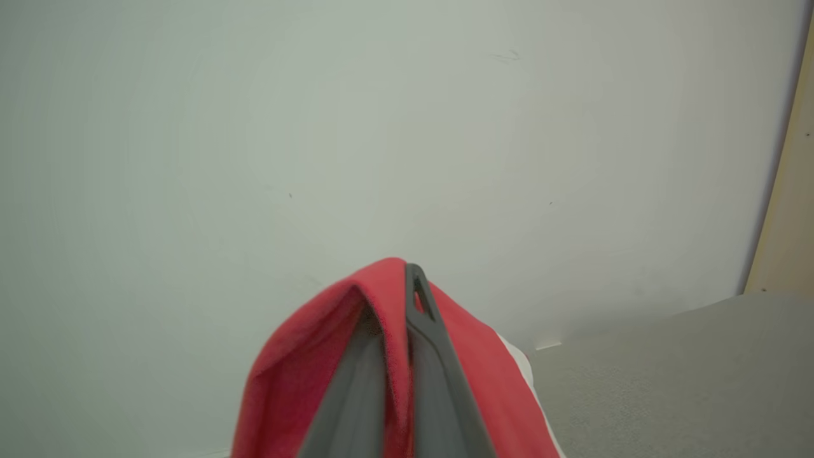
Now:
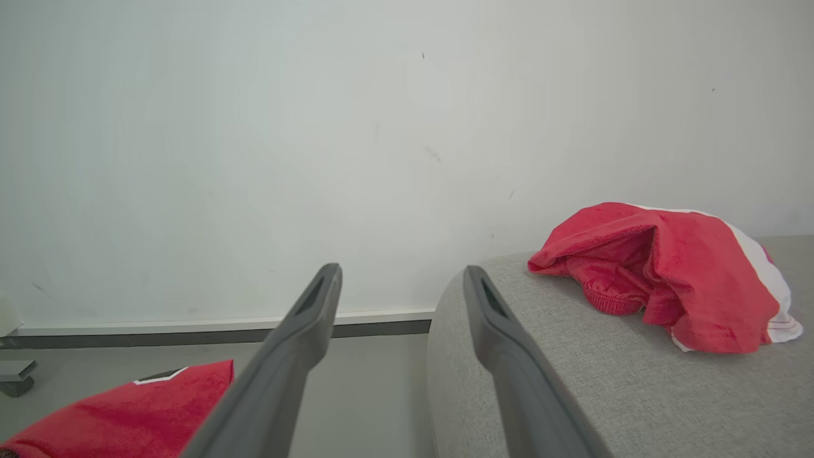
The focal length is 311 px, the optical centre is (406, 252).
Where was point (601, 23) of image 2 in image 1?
[483, 164]
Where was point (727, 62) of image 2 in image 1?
[596, 183]
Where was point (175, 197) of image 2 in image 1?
[66, 343]
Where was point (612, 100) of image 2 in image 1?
[503, 223]
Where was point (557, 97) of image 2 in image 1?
[453, 225]
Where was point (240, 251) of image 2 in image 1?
[141, 393]
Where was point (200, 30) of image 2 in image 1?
[95, 183]
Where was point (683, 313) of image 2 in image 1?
out of view
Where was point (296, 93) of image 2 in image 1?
[199, 236]
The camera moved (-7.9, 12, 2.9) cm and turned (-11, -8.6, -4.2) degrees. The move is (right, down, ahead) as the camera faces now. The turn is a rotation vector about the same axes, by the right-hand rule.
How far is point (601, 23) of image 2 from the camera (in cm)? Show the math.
Same point in image 1: (483, 164)
Lens distortion: too large to triangulate
Estimated depth ~ 50.0 cm
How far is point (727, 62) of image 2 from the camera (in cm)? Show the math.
Same point in image 1: (596, 183)
Lens distortion: too large to triangulate
Estimated depth ~ 53.0 cm
